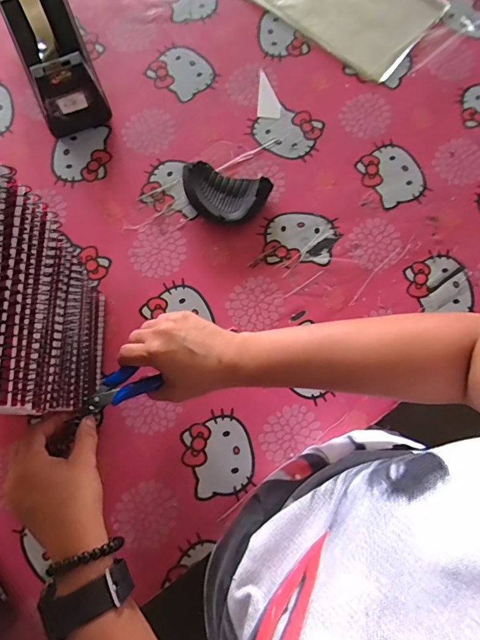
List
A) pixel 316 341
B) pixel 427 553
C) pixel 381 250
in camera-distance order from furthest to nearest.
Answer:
pixel 381 250 > pixel 316 341 > pixel 427 553

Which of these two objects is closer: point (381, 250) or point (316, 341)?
point (316, 341)

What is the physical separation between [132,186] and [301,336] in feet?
0.939

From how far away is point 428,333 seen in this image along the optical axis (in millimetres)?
355

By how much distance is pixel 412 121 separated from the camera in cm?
54.9

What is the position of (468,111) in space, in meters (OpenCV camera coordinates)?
(0.295, -0.270, 0.564)

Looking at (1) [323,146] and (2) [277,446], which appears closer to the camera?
(2) [277,446]

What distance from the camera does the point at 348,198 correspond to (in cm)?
52.9

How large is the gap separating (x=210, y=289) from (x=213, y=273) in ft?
0.071

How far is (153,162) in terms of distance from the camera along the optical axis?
513mm

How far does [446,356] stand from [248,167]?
1.039 ft

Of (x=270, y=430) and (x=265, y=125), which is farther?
(x=265, y=125)

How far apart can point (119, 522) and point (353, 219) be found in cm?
43.3

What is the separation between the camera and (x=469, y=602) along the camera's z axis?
185 millimetres

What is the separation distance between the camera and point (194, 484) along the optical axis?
17.30 inches

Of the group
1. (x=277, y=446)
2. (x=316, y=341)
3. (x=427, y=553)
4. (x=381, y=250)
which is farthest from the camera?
(x=381, y=250)

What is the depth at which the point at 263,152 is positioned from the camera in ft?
1.714

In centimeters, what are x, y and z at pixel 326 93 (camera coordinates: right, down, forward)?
(10.9, -28.8, 54.0)

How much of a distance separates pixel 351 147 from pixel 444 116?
0.430 feet

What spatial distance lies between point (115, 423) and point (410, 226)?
41.4 cm

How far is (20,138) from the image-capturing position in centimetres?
50.4

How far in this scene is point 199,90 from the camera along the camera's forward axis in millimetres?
539

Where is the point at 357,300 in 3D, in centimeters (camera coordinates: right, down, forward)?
(13.5, -2.2, 49.4)
